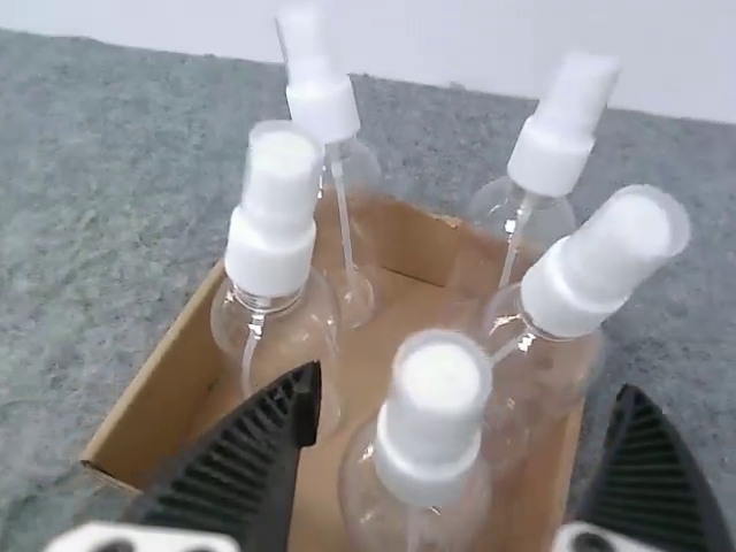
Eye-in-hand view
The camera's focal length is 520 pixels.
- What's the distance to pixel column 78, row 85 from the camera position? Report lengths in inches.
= 17.4
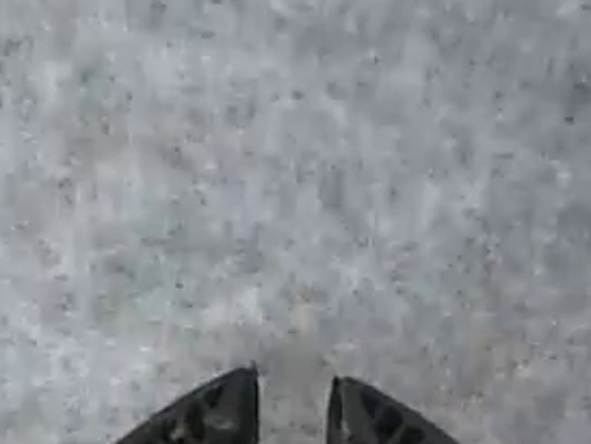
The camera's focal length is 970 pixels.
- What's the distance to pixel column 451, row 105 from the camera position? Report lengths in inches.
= 5.6
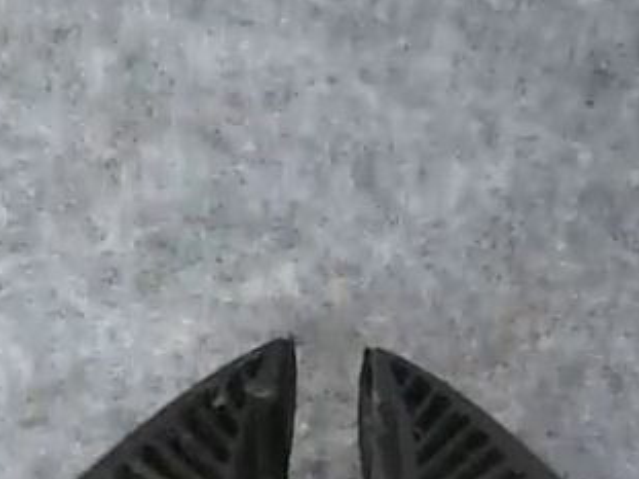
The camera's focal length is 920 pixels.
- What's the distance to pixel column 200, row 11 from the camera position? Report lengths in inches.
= 5.6
